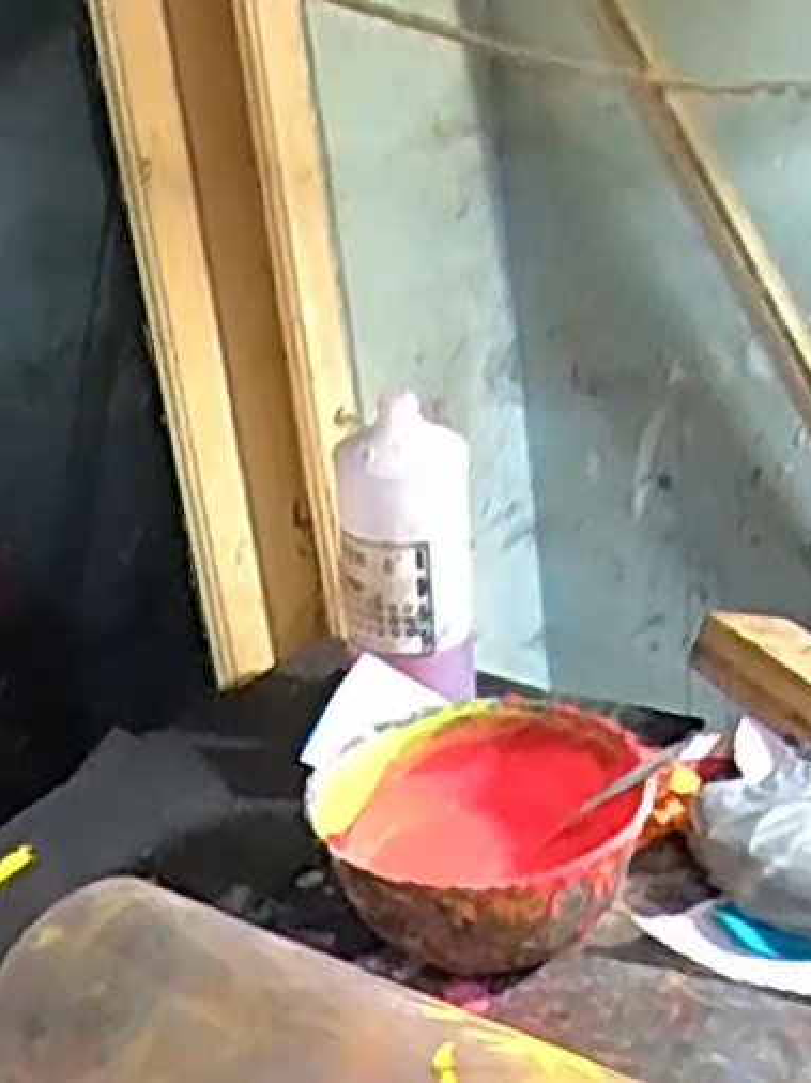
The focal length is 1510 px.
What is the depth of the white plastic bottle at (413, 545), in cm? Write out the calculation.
Edges: (407, 390), (417, 682)
Actual size ≈ 18.0 cm
Size in the image = √((417 - 407)² + (682 - 390)²) = 292 px
Depth = focal length · actual size / size in the image = 1510 · 18.0 / 292 = 93.1 cm
